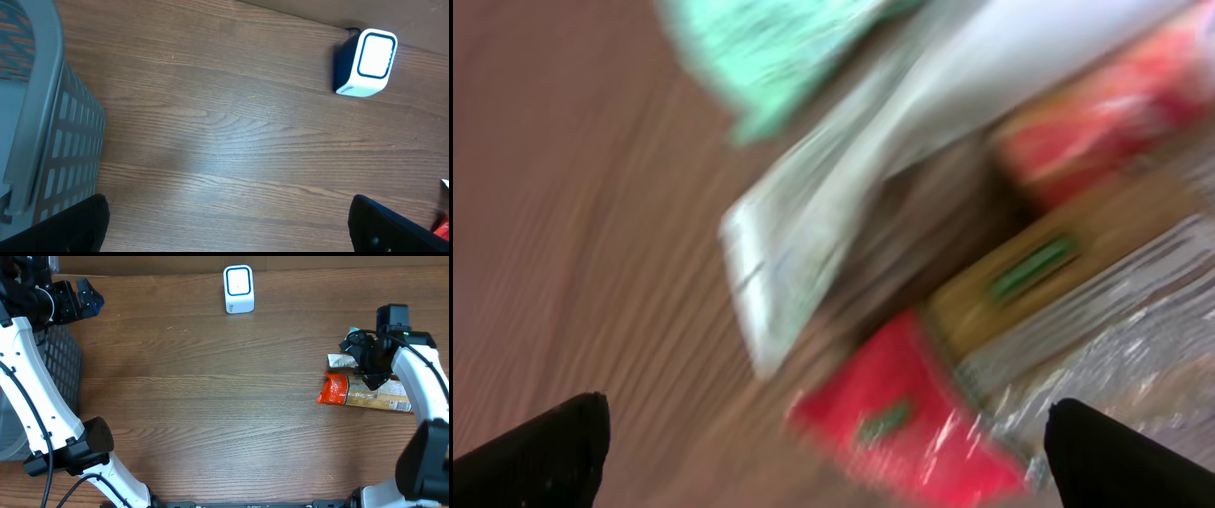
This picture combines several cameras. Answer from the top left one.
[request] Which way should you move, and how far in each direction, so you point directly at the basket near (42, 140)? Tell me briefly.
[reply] That's 0.116 metres to the left and 0.001 metres up.
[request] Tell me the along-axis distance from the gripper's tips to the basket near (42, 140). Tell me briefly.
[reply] Something like 0.054 metres.
